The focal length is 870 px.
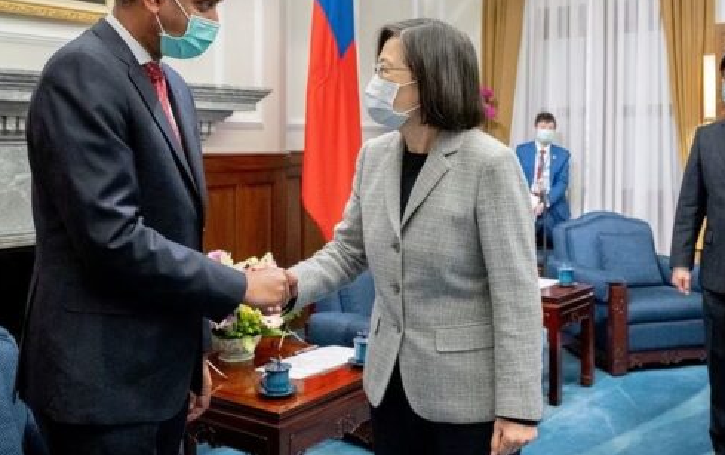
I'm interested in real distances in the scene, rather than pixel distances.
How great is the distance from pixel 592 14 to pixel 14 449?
17.9 ft

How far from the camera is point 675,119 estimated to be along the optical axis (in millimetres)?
6160

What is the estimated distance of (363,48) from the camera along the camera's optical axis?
643 centimetres

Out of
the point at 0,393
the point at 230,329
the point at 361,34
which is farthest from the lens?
the point at 361,34

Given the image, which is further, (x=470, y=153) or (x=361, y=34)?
(x=361, y=34)

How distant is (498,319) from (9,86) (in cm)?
256

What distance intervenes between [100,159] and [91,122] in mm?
58

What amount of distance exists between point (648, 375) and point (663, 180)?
1965 mm

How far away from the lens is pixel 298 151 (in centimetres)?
560

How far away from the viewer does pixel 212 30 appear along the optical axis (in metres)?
1.61

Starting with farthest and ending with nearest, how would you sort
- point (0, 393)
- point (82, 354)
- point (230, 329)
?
point (230, 329) → point (0, 393) → point (82, 354)

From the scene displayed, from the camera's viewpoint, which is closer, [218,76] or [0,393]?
[0,393]

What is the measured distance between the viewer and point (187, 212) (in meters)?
1.46

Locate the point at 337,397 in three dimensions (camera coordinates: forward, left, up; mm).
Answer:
(2747, 80, -541)

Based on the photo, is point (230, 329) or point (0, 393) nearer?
point (0, 393)

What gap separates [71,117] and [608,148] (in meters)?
5.63

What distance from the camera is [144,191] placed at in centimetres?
141

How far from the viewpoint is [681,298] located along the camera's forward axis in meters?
4.93

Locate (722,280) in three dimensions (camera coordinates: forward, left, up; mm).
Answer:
(3036, -1249, -185)

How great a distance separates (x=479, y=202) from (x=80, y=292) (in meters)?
0.72

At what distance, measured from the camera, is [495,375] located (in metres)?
1.61

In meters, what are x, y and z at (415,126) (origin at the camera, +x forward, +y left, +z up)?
(1.73, -0.11, 0.20)

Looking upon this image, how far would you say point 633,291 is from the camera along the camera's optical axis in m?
5.17
